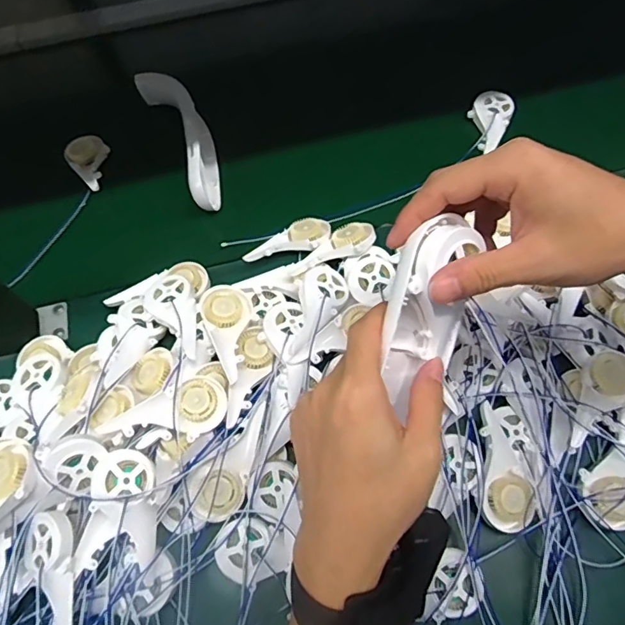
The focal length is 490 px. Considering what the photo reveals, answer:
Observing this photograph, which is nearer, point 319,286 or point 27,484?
point 27,484

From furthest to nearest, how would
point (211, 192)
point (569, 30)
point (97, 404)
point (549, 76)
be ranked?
point (549, 76)
point (569, 30)
point (211, 192)
point (97, 404)

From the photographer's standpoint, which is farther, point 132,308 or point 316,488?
point 132,308

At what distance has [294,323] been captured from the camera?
0.41m

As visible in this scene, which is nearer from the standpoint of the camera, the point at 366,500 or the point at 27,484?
the point at 366,500

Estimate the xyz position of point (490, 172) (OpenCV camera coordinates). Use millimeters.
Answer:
(88, -69, 240)

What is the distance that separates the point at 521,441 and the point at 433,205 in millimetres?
228

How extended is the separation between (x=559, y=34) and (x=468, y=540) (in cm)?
237.0

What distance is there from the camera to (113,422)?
36.4cm

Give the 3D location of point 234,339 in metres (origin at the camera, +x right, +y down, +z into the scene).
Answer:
(-0.065, 0.023, 0.407)

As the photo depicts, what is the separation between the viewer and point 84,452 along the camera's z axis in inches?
14.03

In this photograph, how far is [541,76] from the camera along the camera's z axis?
7.376 feet

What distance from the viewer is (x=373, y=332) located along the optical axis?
26.8 cm

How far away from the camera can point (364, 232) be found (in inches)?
18.64

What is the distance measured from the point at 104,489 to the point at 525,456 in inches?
12.35

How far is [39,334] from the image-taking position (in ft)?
1.49

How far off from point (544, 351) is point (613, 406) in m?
0.07

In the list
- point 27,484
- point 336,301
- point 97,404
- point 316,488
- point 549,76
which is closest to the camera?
point 316,488

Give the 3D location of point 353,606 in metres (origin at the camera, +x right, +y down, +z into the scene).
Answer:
(0.020, 0.142, 0.237)

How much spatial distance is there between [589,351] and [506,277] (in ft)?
0.72

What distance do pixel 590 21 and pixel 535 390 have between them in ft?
7.34

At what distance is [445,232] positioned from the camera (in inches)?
10.24

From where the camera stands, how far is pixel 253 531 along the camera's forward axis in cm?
36.5
